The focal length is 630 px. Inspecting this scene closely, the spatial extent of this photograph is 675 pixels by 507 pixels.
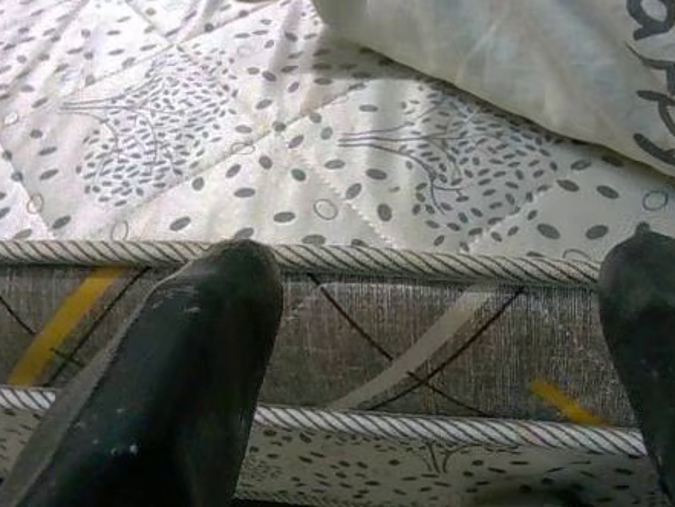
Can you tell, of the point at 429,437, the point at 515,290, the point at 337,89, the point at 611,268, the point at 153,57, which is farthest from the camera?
the point at 153,57

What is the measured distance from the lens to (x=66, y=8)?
0.393 metres

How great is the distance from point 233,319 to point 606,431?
0.201m

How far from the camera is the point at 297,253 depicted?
0.234 metres

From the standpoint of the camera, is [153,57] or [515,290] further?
[153,57]

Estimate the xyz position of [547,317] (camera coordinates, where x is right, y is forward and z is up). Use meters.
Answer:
(0.075, 0.217, -0.023)

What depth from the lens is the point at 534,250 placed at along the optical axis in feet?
0.718

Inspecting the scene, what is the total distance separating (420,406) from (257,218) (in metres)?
0.099

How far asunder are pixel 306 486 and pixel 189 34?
0.255 meters

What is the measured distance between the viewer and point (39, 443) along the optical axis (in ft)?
0.209

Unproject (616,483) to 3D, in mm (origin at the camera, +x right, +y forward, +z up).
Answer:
(124, 270, -103)

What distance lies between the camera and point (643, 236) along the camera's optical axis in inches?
3.73

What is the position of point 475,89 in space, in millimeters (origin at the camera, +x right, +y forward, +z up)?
(58, 257, 69)

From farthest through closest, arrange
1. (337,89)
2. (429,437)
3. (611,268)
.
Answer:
(337,89) > (429,437) > (611,268)

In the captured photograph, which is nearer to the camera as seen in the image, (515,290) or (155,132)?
(515,290)

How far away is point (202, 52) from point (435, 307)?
0.648 ft

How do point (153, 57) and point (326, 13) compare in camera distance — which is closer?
point (326, 13)

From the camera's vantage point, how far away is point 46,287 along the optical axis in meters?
0.264

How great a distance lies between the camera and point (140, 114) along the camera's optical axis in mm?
308

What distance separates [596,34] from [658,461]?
15.1 cm

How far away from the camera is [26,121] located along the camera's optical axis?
0.321 meters

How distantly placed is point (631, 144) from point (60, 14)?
0.339 meters

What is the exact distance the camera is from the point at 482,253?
223 mm
